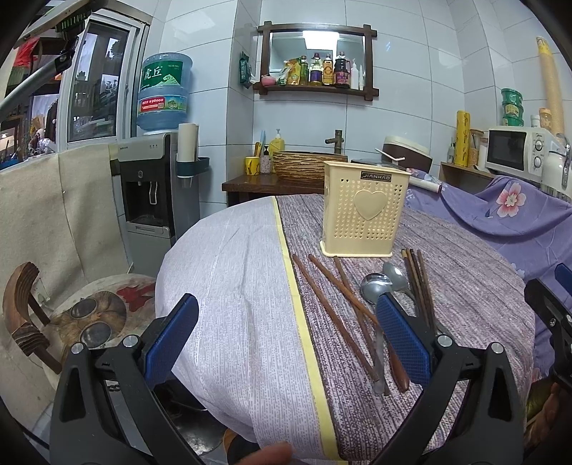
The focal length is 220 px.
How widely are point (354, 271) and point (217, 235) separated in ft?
0.889

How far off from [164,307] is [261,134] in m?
1.255

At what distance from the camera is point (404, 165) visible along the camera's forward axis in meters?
1.018

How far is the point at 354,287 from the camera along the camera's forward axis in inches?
11.37

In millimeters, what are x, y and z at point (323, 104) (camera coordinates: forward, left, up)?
(1193, -232, 786)

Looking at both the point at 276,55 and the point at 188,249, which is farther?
the point at 276,55

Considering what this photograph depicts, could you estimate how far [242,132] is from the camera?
1.160 meters

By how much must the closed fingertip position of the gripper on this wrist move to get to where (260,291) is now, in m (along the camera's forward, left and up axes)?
(0.145, 0.032, -0.043)

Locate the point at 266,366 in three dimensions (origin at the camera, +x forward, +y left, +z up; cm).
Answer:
(17.0, 1.8, -12.1)

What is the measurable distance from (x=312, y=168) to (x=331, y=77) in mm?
655

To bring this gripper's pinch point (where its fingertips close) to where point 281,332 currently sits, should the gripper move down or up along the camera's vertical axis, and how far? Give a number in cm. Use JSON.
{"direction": "down", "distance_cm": 7.0}

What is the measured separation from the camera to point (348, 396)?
0.457ft

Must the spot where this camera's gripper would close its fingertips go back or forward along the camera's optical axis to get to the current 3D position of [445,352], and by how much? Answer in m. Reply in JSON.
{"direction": "back", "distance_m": 0.077}

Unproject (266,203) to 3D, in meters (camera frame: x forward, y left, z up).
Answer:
(0.622, 0.054, 0.078)

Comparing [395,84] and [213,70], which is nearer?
[213,70]

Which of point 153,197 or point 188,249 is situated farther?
point 153,197

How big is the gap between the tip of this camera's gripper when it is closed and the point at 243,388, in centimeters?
10.4

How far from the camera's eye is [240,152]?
1.173m

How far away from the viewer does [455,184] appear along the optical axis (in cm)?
115.1

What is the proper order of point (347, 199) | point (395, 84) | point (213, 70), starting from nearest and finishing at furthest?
point (347, 199), point (213, 70), point (395, 84)

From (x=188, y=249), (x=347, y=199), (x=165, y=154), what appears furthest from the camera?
(x=165, y=154)

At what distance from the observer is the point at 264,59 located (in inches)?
43.37

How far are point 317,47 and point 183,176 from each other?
46.27 inches

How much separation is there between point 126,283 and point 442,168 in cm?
172.2

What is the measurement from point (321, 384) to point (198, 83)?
1.240 metres

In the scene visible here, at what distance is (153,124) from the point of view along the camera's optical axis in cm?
78.0

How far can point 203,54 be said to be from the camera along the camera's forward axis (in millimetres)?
808
